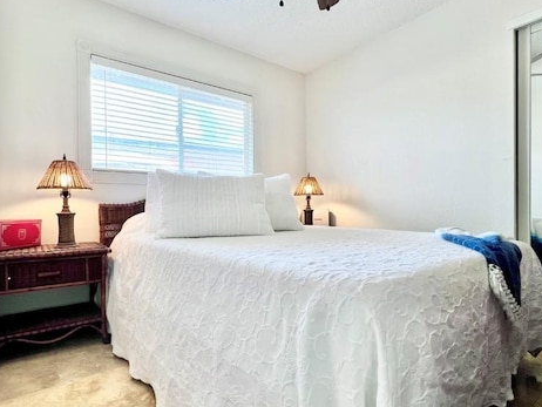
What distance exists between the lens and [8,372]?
5.38 ft

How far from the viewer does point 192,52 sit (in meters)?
3.10

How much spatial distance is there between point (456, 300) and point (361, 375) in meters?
0.48

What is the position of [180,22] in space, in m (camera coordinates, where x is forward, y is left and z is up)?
(2.92, 0.83, 1.61)

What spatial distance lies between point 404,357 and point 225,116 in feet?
9.84

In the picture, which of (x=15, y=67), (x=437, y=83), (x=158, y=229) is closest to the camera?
(x=158, y=229)

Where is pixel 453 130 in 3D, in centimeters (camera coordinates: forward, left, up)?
(281, -153, 61)

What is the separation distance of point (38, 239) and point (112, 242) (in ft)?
1.55

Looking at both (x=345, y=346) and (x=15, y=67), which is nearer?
(x=345, y=346)

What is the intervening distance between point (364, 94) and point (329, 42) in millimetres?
641

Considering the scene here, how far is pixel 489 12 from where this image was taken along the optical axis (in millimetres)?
2628

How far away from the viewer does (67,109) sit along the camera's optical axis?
2.40 metres

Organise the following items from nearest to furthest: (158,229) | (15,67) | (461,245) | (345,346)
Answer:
(345,346)
(461,245)
(158,229)
(15,67)

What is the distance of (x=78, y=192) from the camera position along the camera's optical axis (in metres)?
2.42

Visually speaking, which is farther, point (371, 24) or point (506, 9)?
point (371, 24)

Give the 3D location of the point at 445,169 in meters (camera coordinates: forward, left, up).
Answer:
(2.85, -1.50, 0.29)

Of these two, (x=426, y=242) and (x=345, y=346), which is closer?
(x=345, y=346)

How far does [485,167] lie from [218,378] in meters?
2.60

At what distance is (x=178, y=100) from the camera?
3.01 m

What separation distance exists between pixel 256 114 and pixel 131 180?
1.57 m

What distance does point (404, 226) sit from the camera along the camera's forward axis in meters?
3.11

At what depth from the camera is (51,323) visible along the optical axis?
188 cm

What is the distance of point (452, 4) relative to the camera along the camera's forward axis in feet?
9.29
